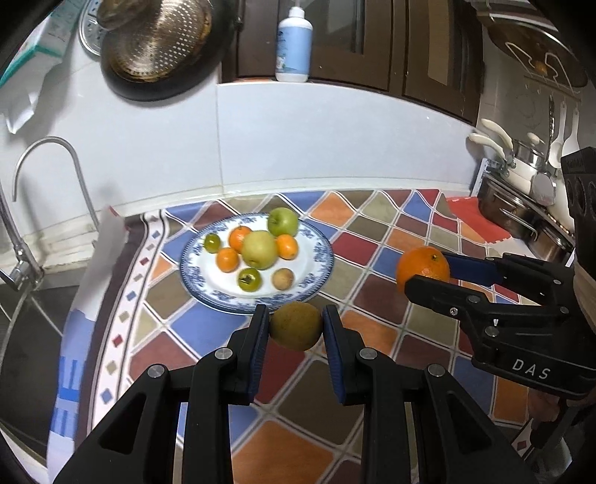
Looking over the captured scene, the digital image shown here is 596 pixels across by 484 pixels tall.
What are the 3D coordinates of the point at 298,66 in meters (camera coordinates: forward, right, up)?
(0.295, 0.005, 0.317)

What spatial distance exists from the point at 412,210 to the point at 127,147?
595 millimetres

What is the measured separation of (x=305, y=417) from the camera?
0.16 meters

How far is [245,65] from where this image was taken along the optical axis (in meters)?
0.31

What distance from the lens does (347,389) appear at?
0.218ft

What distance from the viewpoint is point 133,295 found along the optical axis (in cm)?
25.4

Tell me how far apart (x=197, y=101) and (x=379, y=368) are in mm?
403

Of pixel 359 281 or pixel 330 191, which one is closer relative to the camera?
pixel 359 281

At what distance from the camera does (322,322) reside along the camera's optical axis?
11.7 centimetres

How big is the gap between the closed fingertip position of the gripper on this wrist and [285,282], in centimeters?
13.9

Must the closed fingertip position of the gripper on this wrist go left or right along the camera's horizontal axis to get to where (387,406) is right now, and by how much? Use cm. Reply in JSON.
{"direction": "right", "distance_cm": 2.7}

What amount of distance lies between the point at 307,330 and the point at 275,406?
0.12 meters

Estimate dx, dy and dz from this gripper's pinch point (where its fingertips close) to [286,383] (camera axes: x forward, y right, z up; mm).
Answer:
(59, -8, -87)

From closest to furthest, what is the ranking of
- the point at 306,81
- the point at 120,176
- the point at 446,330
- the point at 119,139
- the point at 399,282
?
1. the point at 399,282
2. the point at 446,330
3. the point at 119,139
4. the point at 120,176
5. the point at 306,81

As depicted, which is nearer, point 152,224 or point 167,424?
point 167,424

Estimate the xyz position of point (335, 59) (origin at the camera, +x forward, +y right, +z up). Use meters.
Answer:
(0.339, 0.082, 0.398)

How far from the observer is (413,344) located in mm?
220

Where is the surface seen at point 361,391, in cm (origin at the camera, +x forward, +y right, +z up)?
(6.5, 2.2, -4.7)

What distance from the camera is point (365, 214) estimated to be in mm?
446

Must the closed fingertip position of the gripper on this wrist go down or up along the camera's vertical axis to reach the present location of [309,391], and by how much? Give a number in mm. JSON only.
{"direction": "down", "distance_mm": 93}

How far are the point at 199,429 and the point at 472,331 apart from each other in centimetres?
11.6

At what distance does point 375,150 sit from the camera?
16.71 inches

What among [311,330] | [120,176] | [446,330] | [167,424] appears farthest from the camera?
[120,176]

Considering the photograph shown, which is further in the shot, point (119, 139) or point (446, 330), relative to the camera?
point (119, 139)

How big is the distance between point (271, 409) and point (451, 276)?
7.39 inches

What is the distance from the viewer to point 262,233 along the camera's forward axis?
29.5cm

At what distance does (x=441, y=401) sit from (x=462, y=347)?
0.24 metres
